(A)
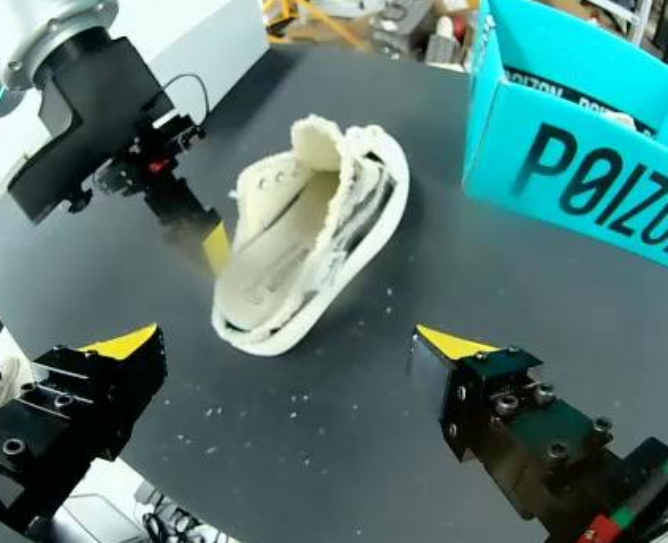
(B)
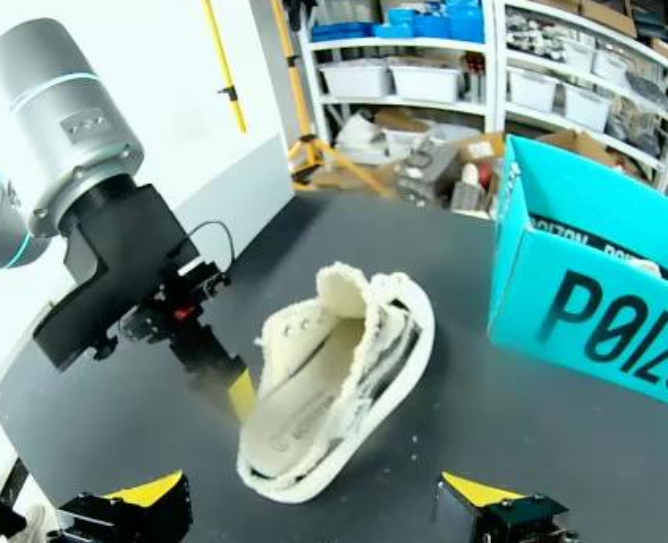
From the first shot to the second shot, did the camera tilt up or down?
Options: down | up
up
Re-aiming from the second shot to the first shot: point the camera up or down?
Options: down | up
down
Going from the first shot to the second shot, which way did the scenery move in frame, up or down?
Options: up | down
down
